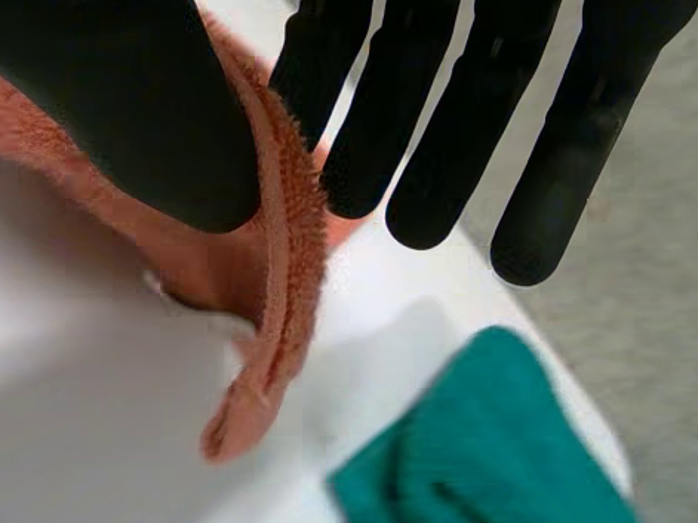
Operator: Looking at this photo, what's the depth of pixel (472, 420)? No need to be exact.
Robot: Approx. 0.26 meters
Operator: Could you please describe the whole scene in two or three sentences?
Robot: A black hand-like gripper reaches in from the top of the view, with a fuzzy orange-pink cloth between its thumb and fingers. Below it is a white surface with a teal-green cloth resting on it at the lower right. Beyond the edge of the white surface, a greyish floor can be seen.
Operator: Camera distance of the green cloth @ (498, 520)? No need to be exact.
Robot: Approx. 0.22 meters
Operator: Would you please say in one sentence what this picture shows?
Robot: A black robotic hand is holding a fuzzy orange-pink cloth above a white surface, with a teal cloth lying nearby.
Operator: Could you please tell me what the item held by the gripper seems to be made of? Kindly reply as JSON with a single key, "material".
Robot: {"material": "soft, fuzzy fabric"}
